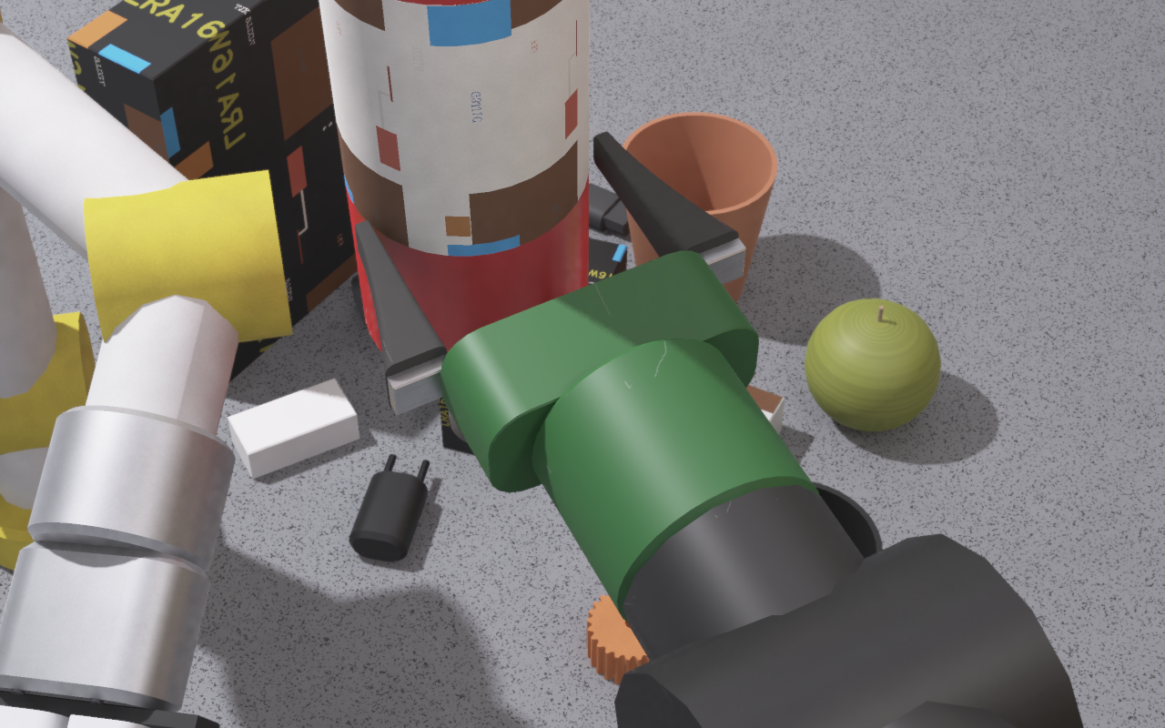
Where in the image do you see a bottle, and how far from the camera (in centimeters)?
(466, 149), 62.9 centimeters

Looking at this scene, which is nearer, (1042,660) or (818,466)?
(1042,660)

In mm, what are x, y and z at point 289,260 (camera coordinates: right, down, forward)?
(-168, -59, 1114)

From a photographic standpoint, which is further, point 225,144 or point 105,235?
point 225,144

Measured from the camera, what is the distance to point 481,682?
38.30 inches

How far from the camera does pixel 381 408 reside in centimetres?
110.3

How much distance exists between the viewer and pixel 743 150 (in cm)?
113.8

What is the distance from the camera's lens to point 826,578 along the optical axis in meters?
0.555

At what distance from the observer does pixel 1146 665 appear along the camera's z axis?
0.981 metres

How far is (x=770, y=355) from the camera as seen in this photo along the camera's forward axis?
3.716 feet

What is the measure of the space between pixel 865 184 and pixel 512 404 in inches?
26.60

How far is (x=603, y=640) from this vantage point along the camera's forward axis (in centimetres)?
96.3

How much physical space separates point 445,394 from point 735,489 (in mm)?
115

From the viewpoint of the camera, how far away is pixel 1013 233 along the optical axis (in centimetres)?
120.7

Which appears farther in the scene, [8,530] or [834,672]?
[8,530]

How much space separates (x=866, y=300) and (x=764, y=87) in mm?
282

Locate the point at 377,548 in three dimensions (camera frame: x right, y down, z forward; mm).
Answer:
(-107, 96, 1016)

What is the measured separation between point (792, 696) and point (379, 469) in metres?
0.580
